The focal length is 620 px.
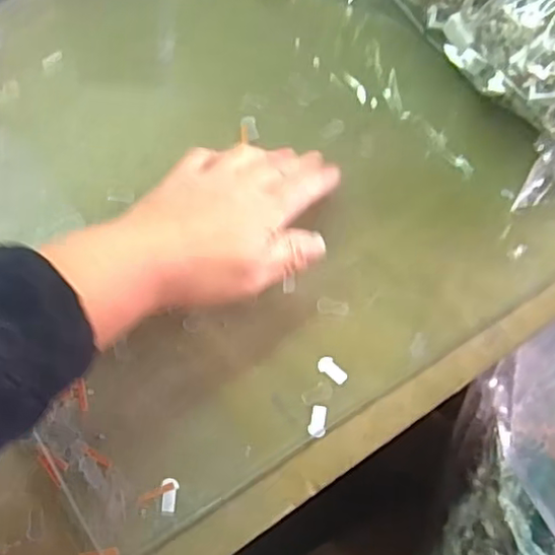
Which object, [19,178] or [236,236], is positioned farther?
[19,178]

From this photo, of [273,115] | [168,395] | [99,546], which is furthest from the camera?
[273,115]

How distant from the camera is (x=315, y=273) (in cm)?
39.2

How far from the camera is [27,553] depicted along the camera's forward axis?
31.0 centimetres

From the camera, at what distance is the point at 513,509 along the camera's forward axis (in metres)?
0.43

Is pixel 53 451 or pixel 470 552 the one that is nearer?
pixel 53 451

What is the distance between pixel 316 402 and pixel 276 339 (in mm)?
43

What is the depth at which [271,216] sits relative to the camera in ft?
1.13

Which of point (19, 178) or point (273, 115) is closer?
point (19, 178)

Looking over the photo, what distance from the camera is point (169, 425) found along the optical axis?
1.138ft

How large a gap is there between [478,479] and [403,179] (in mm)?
217

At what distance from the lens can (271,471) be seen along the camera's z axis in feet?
1.15

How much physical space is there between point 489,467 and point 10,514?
32.3 cm

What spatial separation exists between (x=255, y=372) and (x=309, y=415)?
39 mm

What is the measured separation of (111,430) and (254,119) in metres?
0.22

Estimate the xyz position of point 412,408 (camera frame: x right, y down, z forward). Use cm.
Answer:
(7.3, 7.6, 37.8)

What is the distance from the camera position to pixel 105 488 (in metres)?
0.33

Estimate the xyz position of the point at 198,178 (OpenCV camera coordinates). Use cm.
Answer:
(-4.7, -5.5, 35.1)

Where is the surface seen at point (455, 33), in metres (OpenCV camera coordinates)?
(0.106, -0.152, 0.430)

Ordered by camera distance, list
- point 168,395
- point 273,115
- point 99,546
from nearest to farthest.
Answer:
point 99,546 < point 168,395 < point 273,115

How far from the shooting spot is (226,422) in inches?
13.93

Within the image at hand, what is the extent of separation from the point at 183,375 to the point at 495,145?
0.867 ft

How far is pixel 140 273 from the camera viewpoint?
280 millimetres
